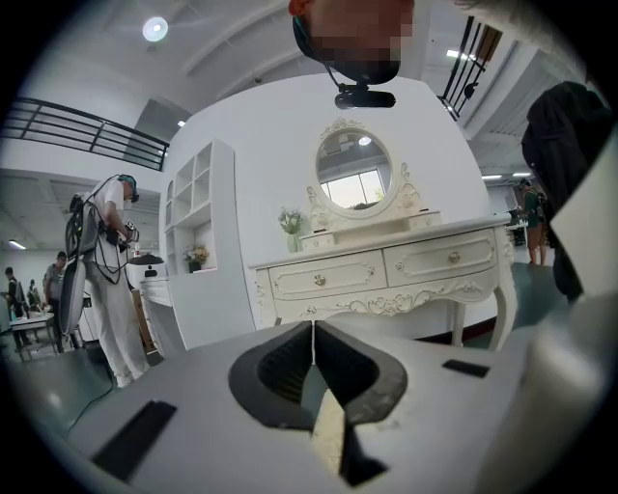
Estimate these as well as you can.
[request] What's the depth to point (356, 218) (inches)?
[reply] 31.4 inches
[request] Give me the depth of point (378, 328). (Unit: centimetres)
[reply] 80.1 centimetres
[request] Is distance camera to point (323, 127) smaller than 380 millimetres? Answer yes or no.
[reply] No
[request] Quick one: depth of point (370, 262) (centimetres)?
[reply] 41.6 centimetres
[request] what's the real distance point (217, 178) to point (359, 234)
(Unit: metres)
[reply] 1.171 metres
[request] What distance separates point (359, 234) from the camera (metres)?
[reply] 0.745 metres
